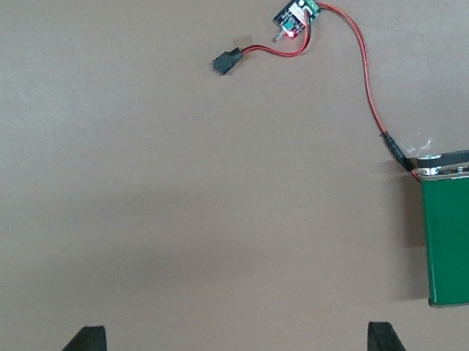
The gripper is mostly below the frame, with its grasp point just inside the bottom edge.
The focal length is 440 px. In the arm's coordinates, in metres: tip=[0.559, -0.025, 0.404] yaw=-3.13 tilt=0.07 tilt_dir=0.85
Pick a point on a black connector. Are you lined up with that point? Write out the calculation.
Black connector: at (227, 60)
Where the gripper would land: (276, 169)
Gap right in the image: about -0.057 m
Gap up in the image: about 0.139 m
Image right, in the arm's axes = (cos(yaw), sin(yaw)) = (cos(-3.13), sin(-3.13)) = (-1.000, -0.012)
Image up, in the arm's axes = (-sin(yaw), cos(yaw)) = (0.012, -1.000)
Move = gap right * image right + gap up * image up = -0.057 * (-1.000, -0.012) + 0.139 * (0.012, -1.000) = (0.059, -0.138) m
New position = tip + move = (0.559, -0.025) + (0.059, -0.138) = (0.618, -0.163) m
Length of the move = sqrt(0.059^2 + (-0.138)^2) = 0.150 m
Lined up (within 0.02 m)? 0.150 >= 0.02, so no
